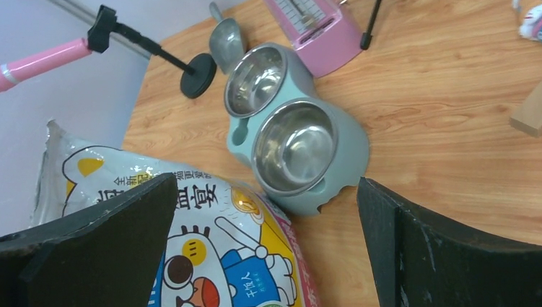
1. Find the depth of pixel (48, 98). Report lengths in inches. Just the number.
30.5
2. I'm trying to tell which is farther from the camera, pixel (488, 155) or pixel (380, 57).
pixel (380, 57)
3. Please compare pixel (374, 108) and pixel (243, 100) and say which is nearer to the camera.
pixel (374, 108)
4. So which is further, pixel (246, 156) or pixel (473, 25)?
pixel (246, 156)
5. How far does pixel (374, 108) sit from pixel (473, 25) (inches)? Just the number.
5.8
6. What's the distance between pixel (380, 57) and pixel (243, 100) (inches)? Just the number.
8.9
